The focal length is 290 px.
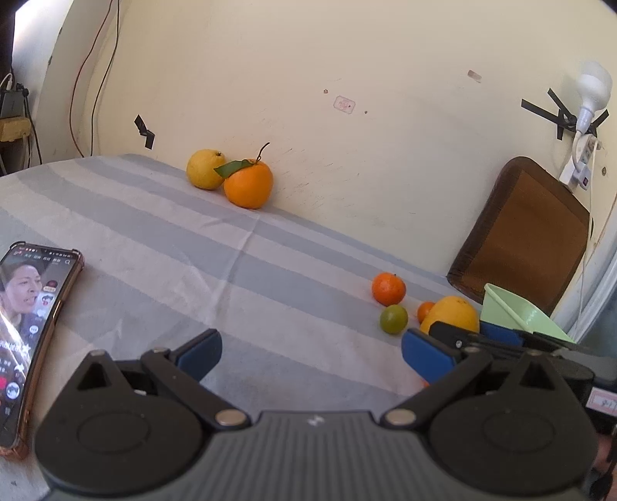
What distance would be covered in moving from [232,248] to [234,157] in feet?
0.899

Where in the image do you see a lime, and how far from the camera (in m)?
(393, 319), 0.260 m

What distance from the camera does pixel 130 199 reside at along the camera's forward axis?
0.991 ft

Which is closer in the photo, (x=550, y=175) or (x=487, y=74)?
(x=487, y=74)

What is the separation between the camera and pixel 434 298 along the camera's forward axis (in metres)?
0.400

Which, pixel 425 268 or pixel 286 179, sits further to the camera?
pixel 425 268

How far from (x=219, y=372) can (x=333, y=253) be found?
0.274 metres

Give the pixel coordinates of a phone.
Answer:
(27, 328)

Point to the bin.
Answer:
(513, 312)

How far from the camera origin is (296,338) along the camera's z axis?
21.6 centimetres

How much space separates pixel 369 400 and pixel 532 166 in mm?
543

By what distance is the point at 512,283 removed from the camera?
0.545 m

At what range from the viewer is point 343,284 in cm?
32.3

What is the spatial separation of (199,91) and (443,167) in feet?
1.576

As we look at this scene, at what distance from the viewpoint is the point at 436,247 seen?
54.3 centimetres

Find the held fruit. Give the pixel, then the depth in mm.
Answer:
[451,308], 237 mm

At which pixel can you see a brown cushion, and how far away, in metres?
[525,227], 0.485 metres

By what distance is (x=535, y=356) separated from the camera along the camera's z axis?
0.074 m

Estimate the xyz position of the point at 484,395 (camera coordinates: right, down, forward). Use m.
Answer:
(0.044, 0.034, 0.060)

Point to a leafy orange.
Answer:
(249, 185)

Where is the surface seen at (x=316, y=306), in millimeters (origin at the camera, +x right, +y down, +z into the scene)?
(0, 39, 264)

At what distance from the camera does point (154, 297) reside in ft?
0.618

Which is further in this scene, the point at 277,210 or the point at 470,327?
the point at 277,210
